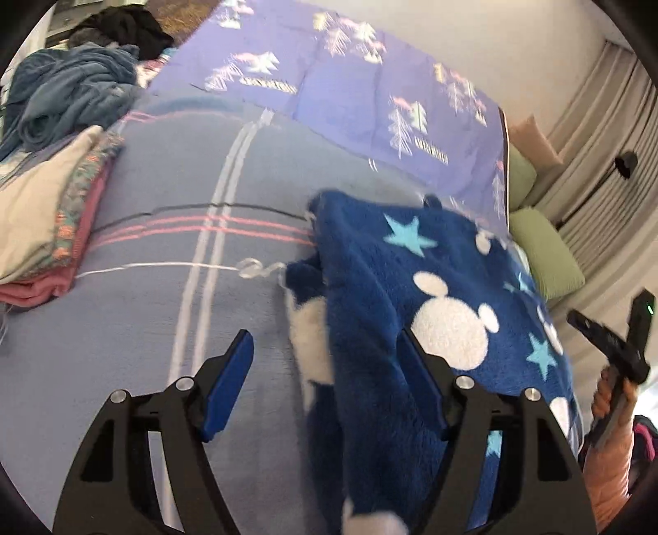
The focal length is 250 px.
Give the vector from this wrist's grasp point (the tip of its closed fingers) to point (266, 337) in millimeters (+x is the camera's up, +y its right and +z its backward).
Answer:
(-8, -37, -20)

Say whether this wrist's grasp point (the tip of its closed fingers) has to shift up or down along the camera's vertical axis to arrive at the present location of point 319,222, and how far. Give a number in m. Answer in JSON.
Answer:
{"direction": "up", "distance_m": 0.069}

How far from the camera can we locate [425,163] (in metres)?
0.74

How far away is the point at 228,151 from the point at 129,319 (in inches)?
9.44

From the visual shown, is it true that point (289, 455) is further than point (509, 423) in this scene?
Yes

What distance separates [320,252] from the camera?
0.17 metres

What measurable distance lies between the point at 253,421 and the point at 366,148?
693mm

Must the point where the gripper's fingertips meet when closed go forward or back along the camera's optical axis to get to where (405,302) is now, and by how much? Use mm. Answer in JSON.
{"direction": "forward", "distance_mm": 24}

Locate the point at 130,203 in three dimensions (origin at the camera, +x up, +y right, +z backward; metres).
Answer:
(0.073, -0.220, -0.215)

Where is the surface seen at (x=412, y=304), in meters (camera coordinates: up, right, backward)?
(-0.023, 0.056, -0.155)

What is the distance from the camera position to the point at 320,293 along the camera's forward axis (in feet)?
0.51

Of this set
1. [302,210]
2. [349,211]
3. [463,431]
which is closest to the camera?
[463,431]

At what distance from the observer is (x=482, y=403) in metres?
0.06

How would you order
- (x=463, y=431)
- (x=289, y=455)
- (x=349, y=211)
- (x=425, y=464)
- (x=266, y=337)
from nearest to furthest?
(x=463, y=431) < (x=425, y=464) < (x=289, y=455) < (x=266, y=337) < (x=349, y=211)

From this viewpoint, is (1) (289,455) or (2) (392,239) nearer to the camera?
(1) (289,455)

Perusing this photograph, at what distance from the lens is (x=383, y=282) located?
0.525ft

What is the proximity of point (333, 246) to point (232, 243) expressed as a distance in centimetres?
8.2

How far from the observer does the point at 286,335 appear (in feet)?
0.51

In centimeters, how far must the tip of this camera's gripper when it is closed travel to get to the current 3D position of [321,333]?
0.9

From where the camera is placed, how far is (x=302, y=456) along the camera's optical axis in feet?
0.36

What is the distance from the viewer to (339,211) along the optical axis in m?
0.19

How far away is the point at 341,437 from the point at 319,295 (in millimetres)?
84

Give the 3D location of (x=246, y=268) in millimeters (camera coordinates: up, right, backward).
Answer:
(0, -57, -176)

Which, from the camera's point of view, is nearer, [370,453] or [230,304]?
[370,453]

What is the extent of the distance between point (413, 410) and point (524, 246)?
130.2 cm

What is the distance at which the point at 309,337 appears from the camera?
14.2cm

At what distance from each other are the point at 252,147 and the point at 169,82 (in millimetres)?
548
